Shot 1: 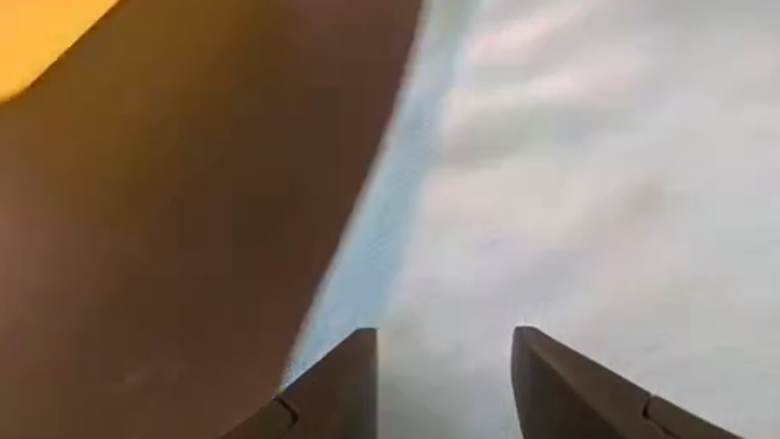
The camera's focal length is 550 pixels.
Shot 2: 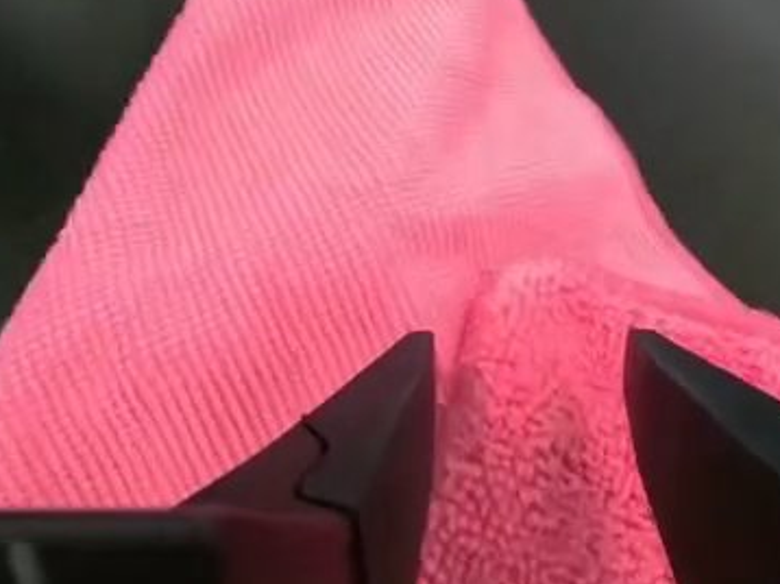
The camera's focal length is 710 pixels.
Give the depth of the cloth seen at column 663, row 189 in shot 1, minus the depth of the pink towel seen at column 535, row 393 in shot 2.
0.042 m
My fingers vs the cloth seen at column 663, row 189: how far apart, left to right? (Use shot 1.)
0.067 m right
